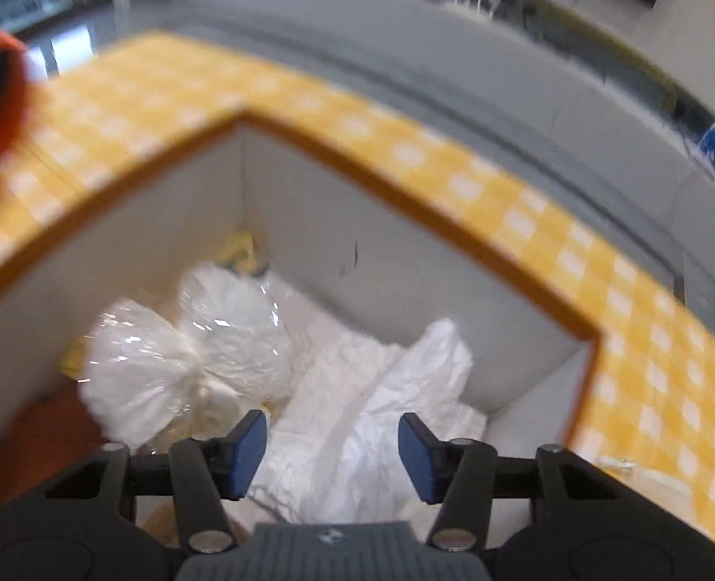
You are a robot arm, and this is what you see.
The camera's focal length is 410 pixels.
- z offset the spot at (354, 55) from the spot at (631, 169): 26.1 centimeters
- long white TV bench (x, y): not in frame
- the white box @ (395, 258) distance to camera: 20.6 centimeters
